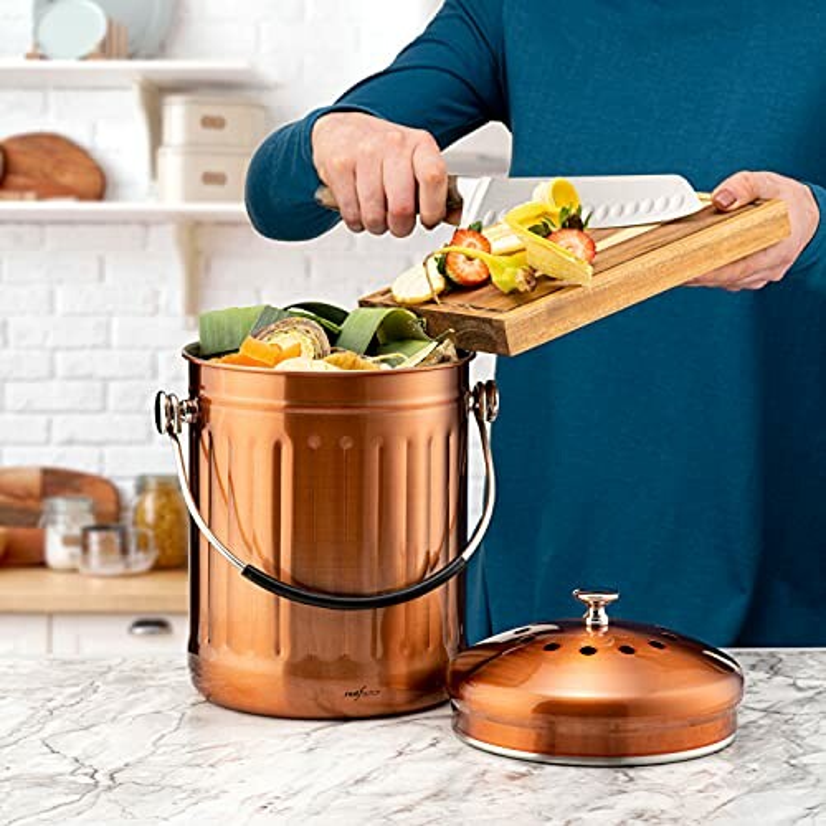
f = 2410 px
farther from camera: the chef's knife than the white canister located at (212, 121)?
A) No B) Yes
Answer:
A) No
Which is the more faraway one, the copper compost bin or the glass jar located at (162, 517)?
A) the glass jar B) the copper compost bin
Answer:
A) the glass jar
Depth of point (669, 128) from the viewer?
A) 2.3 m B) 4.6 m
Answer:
A) 2.3 m
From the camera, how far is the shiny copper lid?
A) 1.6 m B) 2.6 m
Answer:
A) 1.6 m
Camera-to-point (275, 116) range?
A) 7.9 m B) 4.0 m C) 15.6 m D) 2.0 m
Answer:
B) 4.0 m
